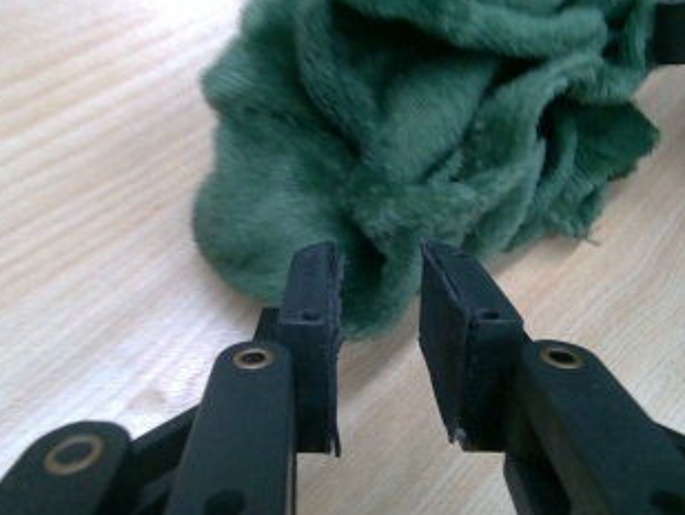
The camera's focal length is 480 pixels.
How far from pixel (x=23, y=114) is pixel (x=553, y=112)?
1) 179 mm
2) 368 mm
1
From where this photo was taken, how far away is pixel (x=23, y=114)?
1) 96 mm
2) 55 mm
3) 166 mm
3
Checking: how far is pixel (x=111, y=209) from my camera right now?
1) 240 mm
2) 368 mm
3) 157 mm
3
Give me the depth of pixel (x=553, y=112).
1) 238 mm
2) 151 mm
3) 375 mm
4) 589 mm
2
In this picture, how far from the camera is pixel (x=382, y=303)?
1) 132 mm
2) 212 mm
1
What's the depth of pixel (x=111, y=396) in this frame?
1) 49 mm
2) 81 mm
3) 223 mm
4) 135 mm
4
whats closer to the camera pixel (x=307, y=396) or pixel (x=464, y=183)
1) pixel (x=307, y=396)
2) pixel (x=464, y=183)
1
